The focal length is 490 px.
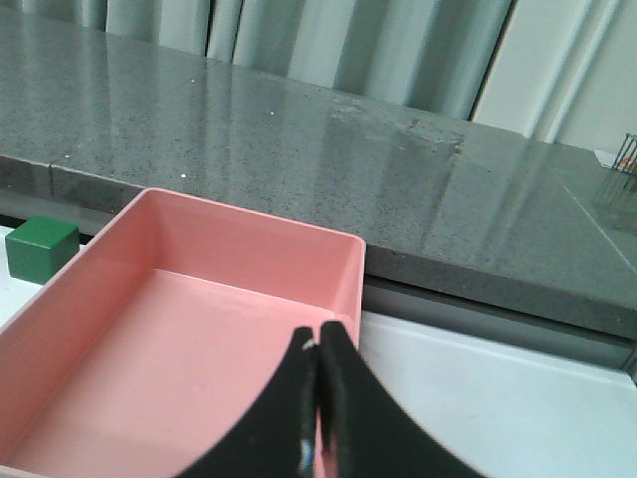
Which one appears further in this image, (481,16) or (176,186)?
(481,16)

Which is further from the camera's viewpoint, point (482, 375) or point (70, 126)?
point (70, 126)

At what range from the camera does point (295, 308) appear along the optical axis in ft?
1.818

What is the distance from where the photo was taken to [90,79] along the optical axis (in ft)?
2.675

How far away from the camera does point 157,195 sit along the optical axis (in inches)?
20.42

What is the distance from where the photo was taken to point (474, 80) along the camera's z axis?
1.095 metres

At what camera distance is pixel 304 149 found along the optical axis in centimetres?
74.5

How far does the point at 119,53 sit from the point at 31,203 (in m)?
0.546

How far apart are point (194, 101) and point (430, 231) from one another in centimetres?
48.1

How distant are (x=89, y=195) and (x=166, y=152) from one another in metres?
0.118

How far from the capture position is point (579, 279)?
564 mm

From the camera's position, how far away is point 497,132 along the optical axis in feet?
3.532

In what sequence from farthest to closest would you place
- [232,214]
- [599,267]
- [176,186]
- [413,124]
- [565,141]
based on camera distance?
[565,141], [413,124], [599,267], [176,186], [232,214]

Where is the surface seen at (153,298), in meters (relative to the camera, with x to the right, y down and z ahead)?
(-0.179, 0.074, 0.520)

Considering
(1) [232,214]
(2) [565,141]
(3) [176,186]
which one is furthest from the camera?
(2) [565,141]

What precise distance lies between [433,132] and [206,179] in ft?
1.782

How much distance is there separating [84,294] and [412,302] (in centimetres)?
34.6

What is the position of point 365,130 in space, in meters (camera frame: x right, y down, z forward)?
(0.080, -0.179, 0.892)

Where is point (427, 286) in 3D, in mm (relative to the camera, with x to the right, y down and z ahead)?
(119, 65, 551)

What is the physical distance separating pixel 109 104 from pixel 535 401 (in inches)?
27.25

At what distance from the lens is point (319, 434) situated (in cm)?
10.4

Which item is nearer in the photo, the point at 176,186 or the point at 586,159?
the point at 176,186

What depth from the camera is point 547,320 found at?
1.865 feet
